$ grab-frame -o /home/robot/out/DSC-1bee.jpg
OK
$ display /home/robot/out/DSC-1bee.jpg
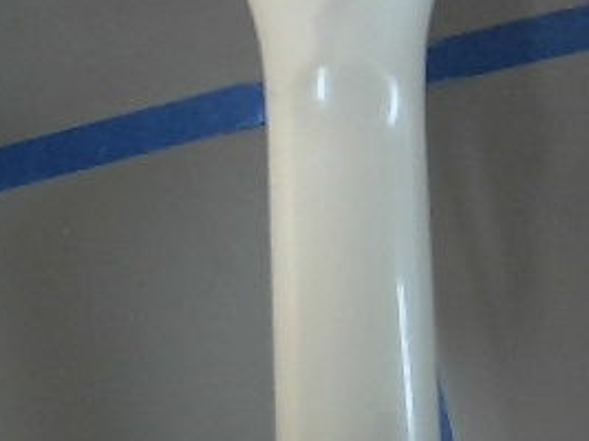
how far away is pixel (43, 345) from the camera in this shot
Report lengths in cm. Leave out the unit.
26.1
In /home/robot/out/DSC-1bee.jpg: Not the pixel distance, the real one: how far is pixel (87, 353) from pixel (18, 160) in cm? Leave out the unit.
5.3
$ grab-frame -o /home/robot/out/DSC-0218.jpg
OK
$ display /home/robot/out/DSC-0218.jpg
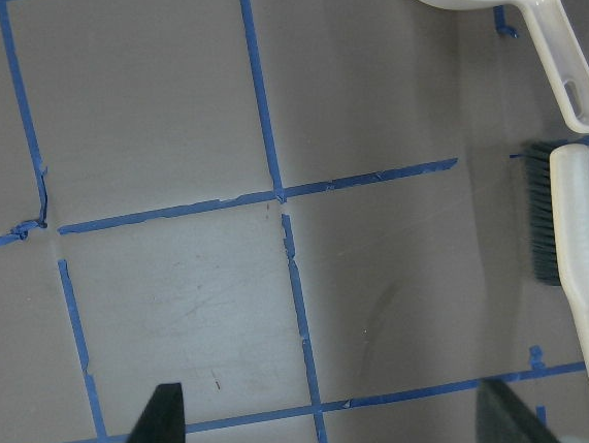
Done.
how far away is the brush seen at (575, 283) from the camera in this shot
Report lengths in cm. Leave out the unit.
46.2
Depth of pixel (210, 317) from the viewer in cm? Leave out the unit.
51.5
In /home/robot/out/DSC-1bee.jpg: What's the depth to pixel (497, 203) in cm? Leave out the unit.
25.1
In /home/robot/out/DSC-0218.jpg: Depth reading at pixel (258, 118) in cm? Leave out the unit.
48.6
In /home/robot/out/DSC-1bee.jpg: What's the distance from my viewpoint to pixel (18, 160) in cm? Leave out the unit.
24.8
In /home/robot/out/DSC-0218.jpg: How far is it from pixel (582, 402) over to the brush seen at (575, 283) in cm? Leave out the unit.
15.7
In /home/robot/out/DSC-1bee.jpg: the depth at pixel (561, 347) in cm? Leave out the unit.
26.0
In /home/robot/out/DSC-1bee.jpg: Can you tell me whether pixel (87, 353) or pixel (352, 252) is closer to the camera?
pixel (352, 252)
